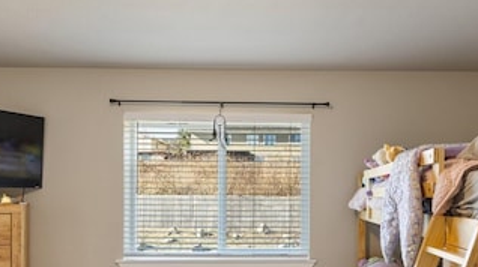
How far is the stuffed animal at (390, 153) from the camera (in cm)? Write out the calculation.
Opposite edges: (376, 165), (397, 144)
True span ≈ 16.2 cm
Apparent span = √((397 − 376)² + (165 − 144)²) = 30 px
Focal length ≈ 440 px
Depth = focal length × true span / apparent span = 440 × 16.2 / 30 = 237.6 cm
